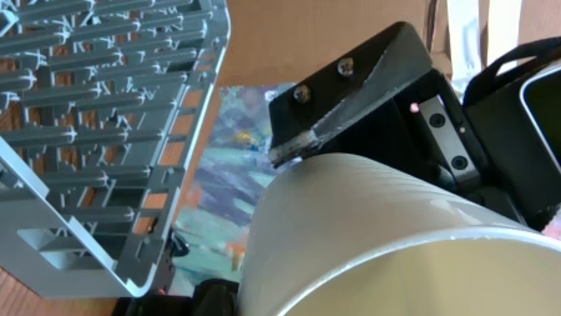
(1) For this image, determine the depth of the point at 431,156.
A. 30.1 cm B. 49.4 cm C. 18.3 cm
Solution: C. 18.3 cm
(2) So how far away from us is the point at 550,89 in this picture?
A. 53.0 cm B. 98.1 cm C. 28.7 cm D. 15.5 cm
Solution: D. 15.5 cm
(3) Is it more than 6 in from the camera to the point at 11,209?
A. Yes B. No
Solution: A. Yes
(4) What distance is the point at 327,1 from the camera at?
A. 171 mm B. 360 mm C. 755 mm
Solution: C. 755 mm
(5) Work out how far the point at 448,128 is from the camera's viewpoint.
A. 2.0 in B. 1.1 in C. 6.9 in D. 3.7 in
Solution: C. 6.9 in
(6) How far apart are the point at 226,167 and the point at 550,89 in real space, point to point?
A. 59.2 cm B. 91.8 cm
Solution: B. 91.8 cm
